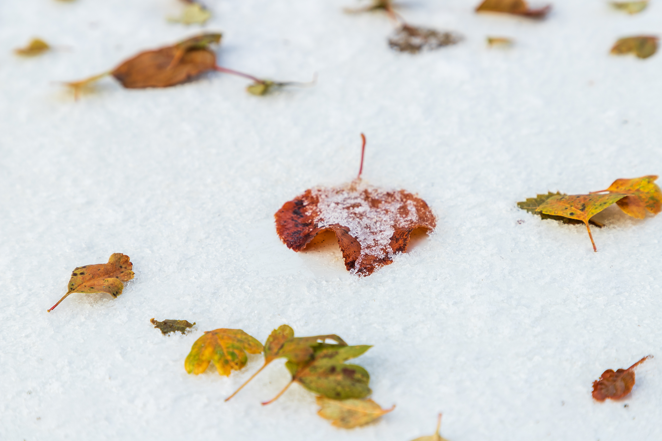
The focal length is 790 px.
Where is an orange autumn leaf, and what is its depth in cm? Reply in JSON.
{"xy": [355, 222], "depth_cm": 25.4}
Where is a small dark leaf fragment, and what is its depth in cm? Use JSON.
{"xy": [420, 39], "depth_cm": 33.8}
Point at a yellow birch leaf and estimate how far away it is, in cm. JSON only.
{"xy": [579, 206], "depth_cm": 24.7}
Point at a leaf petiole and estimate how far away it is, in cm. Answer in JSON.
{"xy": [247, 381], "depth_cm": 21.1}
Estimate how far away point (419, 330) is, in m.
0.225
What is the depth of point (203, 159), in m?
0.285
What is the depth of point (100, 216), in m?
0.263
